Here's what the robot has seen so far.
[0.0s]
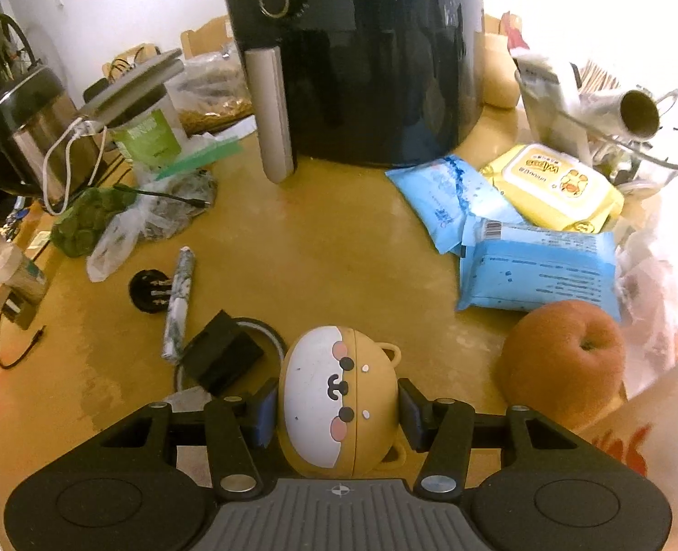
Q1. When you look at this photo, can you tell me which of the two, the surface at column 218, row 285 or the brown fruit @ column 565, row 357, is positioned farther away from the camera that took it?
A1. The surface at column 218, row 285 sits farther back.

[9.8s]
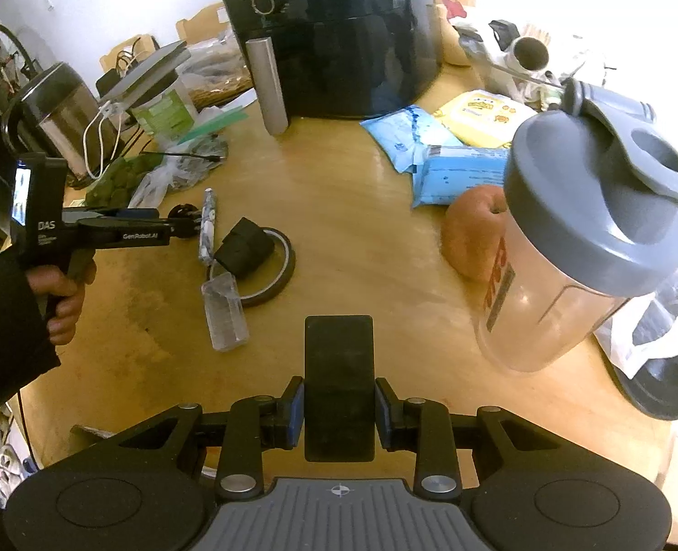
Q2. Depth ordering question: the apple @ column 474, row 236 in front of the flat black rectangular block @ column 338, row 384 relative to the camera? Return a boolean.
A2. False

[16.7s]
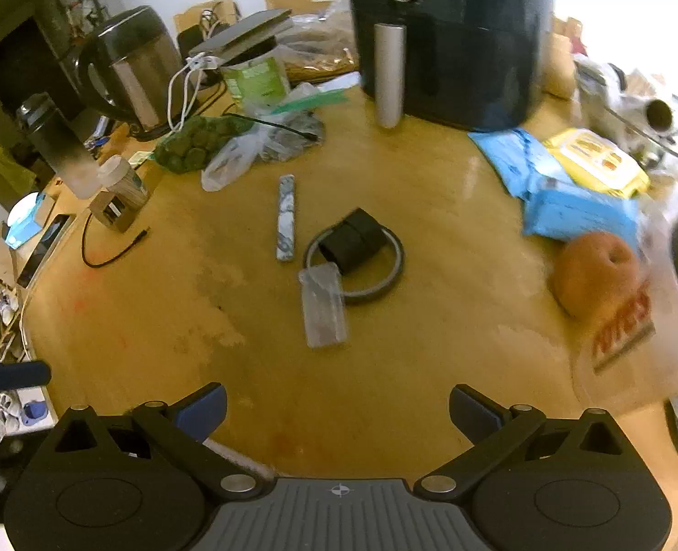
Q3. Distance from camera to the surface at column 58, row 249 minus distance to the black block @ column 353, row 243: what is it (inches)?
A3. I'd say 6.1 in.

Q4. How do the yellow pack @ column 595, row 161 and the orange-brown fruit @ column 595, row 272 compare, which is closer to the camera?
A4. The orange-brown fruit is the nearer one.

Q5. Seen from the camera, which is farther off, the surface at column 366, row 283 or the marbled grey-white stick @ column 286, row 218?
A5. The marbled grey-white stick @ column 286, row 218 is deeper.

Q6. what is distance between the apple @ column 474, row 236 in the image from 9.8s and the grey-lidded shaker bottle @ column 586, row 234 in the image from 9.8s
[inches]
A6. Approximately 5.8 in.

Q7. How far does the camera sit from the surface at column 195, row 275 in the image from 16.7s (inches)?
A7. Somewhere near 13.3 in.

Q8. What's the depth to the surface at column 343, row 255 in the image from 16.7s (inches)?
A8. About 10.9 in from the camera.

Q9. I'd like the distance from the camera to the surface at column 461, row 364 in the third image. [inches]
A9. I'd say 9.6 in.

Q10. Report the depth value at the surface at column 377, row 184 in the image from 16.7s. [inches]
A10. 14.2 in from the camera.

